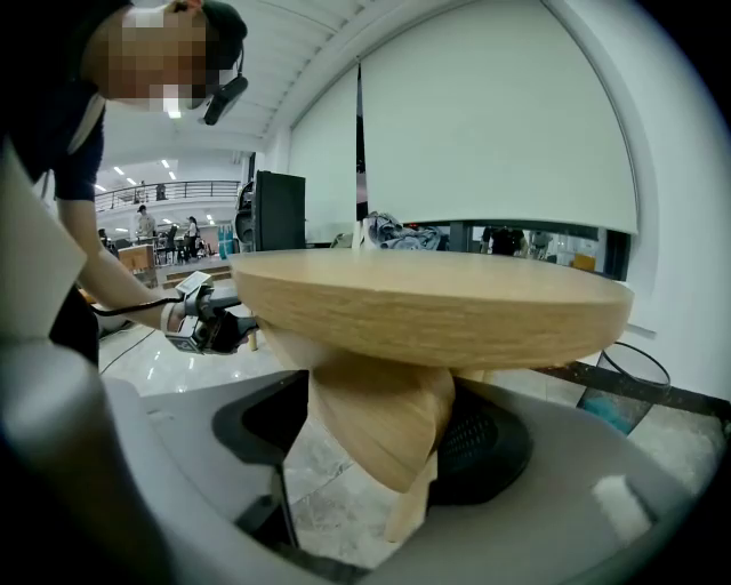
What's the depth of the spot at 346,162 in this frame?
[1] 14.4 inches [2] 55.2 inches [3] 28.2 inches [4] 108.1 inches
2
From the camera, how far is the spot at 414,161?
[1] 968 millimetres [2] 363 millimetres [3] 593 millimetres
1
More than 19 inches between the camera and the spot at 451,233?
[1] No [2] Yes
2
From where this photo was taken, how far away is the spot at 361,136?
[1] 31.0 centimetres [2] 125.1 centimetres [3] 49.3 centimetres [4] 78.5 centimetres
2
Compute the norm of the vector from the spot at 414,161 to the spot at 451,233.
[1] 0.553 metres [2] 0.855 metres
1
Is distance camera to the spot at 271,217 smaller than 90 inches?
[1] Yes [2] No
1
